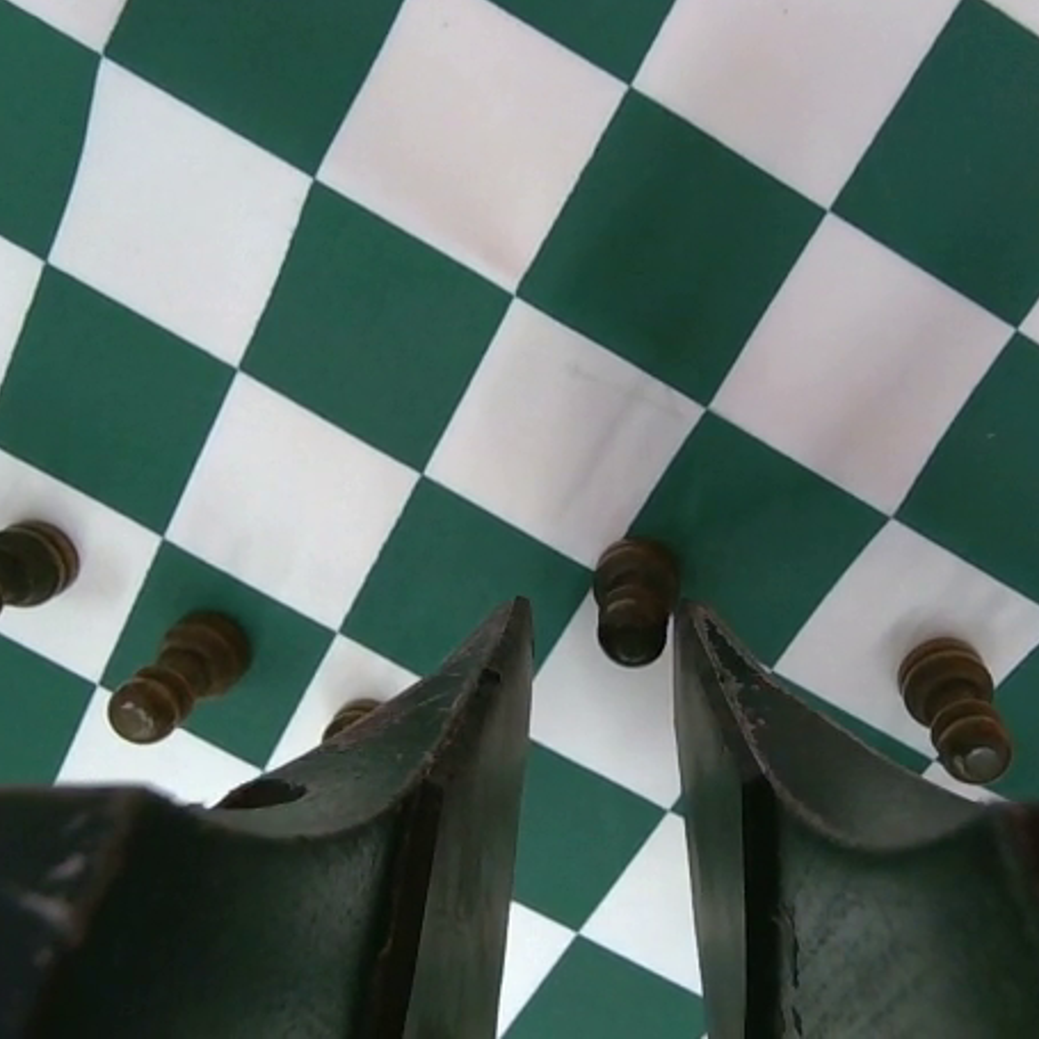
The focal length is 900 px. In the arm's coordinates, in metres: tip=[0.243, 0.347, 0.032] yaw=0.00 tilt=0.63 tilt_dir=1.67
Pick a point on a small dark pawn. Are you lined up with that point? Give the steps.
Small dark pawn: pixel (23, 565)
Going straight down, the gripper lands at: (603, 619)
Gap right in the picture ≈ -0.105 m
Gap up in the picture ≈ 0.005 m
Picture right, in the arm's axes = (cos(yaw), sin(yaw)) = (cos(0.00), sin(0.00)) = (1.000, 0.000)
Picture up, in the arm's axes = (-sin(yaw), cos(yaw)) = (0.000, 1.000)
Move = gap right * picture right + gap up * picture up = -0.105 * (1.000, 0.000) + 0.005 * (0.000, 1.000) = (-0.105, 0.005) m
New position = tip + move = (0.243, 0.347) + (-0.105, 0.005) = (0.138, 0.352) m
Length of the move = sqrt((-0.105)^2 + 0.005^2) = 0.105 m
Lined up (within 0.02 m)? 0.105 >= 0.02, so no
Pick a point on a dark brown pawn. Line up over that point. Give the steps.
Dark brown pawn: pixel (202, 661)
Going straight down, the gripper lands at: (603, 619)
Gap right in the picture ≈ -0.073 m
Gap up in the picture ≈ -0.012 m
Picture right, in the arm's axes = (cos(yaw), sin(yaw)) = (cos(0.00), sin(0.00)) = (1.000, 0.000)
Picture up, in the arm's axes = (-sin(yaw), cos(yaw)) = (0.000, 1.000)
Move = gap right * picture right + gap up * picture up = -0.073 * (1.000, 0.000) + (-0.012) * (0.000, 1.000) = (-0.073, -0.012) m
New position = tip + move = (0.243, 0.347) + (-0.073, -0.012) = (0.170, 0.335) m
Length of the move = sqrt((-0.073)^2 + (-0.012)^2) = 0.074 m
Lined up already (within 0.02 m)? 0.074 >= 0.02, so no
